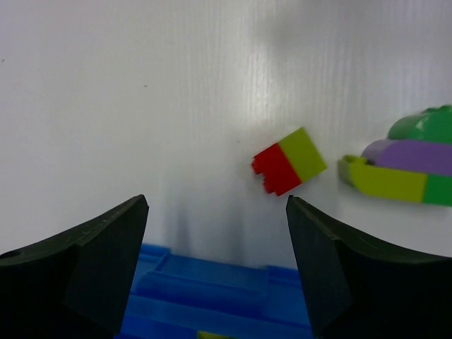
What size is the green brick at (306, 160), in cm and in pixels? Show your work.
True span ≈ 3.1 cm
Opposite edges: (290, 134), (315, 175)
Apparent span = √((315 − 290)² + (175 − 134)²) = 48 px
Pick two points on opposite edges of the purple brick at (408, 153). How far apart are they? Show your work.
True span ≈ 1.9 cm
Opposite edges: (406, 169), (410, 139)
Apparent span = √((410 − 406)² + (169 − 139)²) = 30 px
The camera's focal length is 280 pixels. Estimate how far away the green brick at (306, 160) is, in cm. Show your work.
Distance = focal length × true span / apparent span = 280 × 3.1 / 48 = 18.1 cm
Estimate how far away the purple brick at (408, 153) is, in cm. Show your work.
Distance = focal length × true span / apparent span = 280 × 1.9 / 30 = 17.7 cm
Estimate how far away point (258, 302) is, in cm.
16.2
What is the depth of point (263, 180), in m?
0.216
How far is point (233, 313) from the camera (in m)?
0.161
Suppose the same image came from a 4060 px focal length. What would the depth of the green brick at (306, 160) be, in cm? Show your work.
Distance = focal length × true span / apparent span = 4060 × 3.1 / 48 = 262.2 cm
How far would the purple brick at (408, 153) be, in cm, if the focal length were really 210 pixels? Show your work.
Distance = focal length × true span / apparent span = 210 × 1.9 / 30 = 13.3 cm
